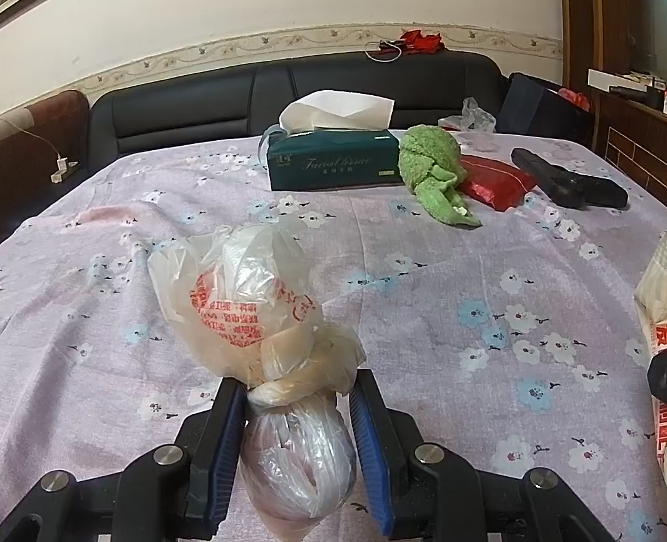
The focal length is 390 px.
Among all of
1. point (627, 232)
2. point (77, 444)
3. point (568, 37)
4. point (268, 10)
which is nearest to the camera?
point (77, 444)

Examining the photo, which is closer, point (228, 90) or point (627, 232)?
point (627, 232)

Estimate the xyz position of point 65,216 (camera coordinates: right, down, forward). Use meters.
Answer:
(-0.348, -0.074, 0.412)

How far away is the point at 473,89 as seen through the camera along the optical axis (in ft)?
4.247

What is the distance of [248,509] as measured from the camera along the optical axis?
0.457 feet

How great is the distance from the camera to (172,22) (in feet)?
4.606

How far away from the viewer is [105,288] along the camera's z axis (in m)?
0.282

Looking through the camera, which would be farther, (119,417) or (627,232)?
(627,232)

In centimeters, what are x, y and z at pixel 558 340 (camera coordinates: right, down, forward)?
(14.6, 4.3, 21.5)

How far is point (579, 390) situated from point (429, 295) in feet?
0.393

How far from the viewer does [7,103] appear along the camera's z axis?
5.120 ft

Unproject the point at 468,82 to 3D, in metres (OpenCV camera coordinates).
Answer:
(0.535, -0.724, 1.301)

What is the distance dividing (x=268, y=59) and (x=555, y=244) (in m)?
1.578

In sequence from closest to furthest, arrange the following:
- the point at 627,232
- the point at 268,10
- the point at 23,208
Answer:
the point at 627,232 < the point at 23,208 < the point at 268,10

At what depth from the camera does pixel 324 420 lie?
9.7cm

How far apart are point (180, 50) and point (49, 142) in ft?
2.430

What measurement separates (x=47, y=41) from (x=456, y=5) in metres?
2.095

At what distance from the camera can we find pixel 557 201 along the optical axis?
378mm

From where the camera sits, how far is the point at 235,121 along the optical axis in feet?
4.605

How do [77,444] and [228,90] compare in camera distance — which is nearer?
[77,444]

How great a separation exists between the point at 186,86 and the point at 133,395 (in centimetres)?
155.2

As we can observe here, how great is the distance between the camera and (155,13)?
1.375m

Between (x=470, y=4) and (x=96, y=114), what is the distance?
5.777 ft
